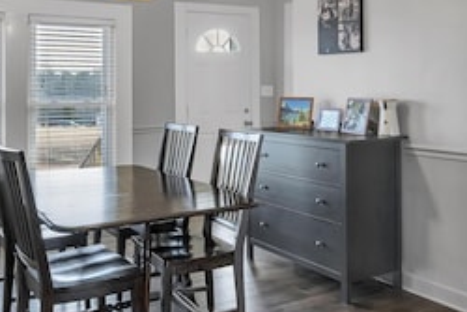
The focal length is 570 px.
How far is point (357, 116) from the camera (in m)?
3.71
